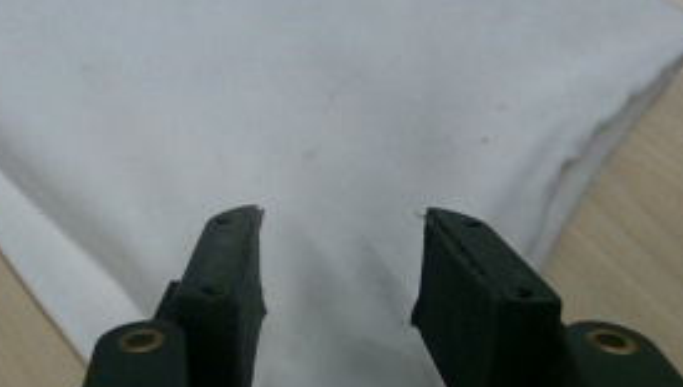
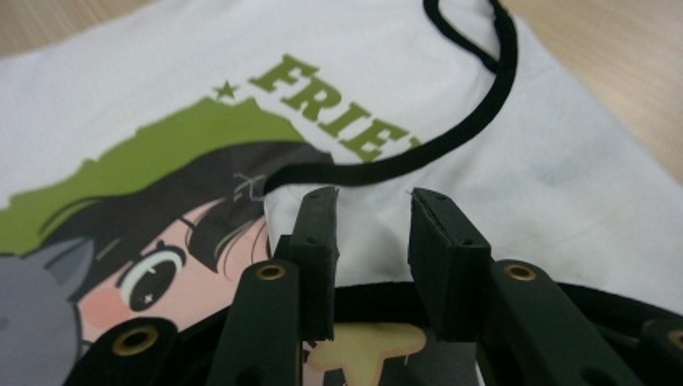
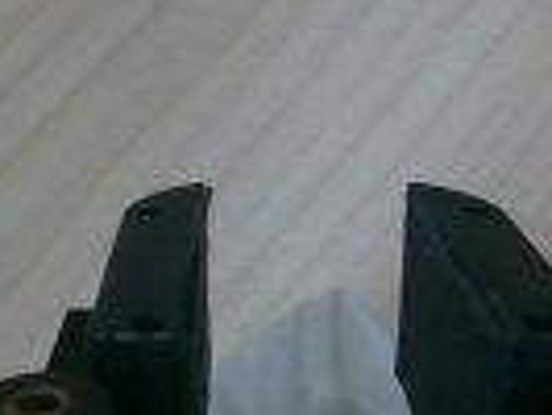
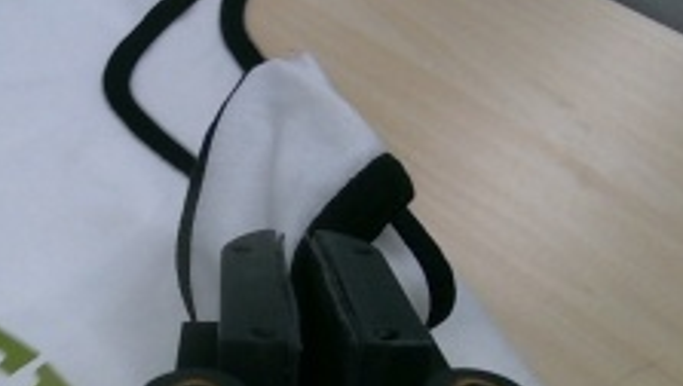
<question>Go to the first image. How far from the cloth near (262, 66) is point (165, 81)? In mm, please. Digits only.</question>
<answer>27</answer>
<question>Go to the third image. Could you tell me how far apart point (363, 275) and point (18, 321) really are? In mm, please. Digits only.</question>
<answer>64</answer>
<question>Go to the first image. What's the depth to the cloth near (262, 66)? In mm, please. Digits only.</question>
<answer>153</answer>
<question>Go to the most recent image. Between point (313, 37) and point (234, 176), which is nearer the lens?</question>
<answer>point (234, 176)</answer>
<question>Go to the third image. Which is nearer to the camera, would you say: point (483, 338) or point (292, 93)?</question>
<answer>point (483, 338)</answer>
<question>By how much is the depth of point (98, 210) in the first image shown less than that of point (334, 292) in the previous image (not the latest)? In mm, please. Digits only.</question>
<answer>34</answer>
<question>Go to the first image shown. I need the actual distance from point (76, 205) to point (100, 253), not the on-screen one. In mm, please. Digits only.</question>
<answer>14</answer>
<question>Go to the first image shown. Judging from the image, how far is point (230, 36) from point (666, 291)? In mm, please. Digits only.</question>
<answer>134</answer>
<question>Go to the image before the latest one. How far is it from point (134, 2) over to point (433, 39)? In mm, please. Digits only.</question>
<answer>61</answer>
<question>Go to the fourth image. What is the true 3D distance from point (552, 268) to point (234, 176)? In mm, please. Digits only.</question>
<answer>109</answer>
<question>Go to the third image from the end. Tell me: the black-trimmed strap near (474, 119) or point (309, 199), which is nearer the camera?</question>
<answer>point (309, 199)</answer>
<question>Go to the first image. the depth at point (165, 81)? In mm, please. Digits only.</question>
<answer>146</answer>
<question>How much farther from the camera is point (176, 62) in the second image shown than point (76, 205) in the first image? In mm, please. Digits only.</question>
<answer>51</answer>
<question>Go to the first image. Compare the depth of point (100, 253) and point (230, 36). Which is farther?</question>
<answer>point (230, 36)</answer>
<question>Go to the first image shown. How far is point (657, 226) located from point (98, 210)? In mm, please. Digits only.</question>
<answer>144</answer>
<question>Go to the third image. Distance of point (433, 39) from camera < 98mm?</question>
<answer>No.</answer>
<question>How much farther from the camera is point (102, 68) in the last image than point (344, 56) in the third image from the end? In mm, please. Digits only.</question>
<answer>38</answer>
